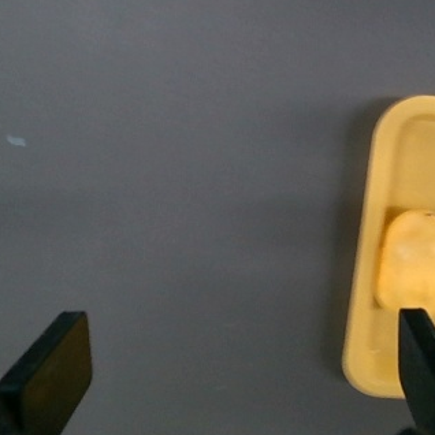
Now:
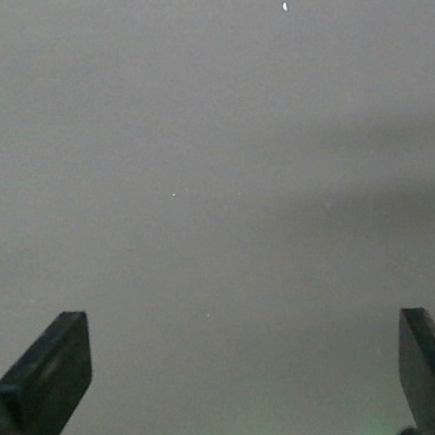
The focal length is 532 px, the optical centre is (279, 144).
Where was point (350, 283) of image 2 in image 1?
out of view
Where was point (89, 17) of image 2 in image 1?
out of view
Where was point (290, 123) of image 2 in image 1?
[20, 268]
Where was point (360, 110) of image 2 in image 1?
[100, 264]
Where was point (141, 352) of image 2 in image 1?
out of view
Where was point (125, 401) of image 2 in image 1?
out of view
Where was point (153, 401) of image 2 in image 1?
out of view
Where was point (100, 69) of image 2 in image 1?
out of view
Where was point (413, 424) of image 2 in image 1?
on the gripper
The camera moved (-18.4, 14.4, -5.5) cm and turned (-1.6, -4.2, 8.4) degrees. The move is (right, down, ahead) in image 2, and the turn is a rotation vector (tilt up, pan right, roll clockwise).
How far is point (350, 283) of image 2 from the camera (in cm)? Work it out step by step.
In image 1: out of view, so can't triangulate
Depth by eye ≈ 57.2 cm
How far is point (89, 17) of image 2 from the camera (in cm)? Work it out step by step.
In image 1: out of view, so can't triangulate
Depth by eye ≈ 50.2 cm
